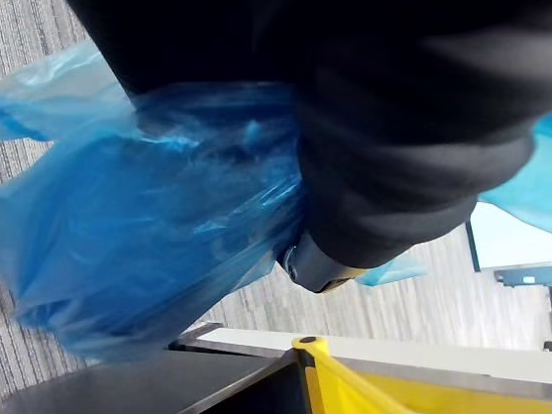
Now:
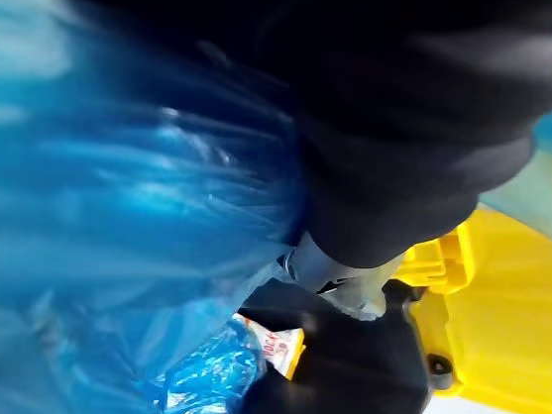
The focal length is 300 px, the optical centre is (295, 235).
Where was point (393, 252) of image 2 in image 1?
on the gripper
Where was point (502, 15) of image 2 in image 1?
on the gripper
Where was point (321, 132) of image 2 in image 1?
on the gripper
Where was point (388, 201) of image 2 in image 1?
on the gripper
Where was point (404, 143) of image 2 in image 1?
on the gripper
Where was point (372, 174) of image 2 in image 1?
on the gripper
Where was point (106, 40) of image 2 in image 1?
out of view
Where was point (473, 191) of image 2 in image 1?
on the gripper
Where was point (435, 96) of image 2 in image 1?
on the gripper
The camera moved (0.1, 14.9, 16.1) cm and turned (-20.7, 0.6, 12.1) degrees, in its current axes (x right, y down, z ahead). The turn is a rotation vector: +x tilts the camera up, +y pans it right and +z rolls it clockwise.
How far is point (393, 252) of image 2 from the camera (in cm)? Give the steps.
In image 1: it moves with the camera, so can't triangulate
Depth by eye ≈ 8.5 cm
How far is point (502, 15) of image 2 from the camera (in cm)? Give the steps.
In image 1: it moves with the camera, so can't triangulate
Depth by eye ≈ 3.9 cm
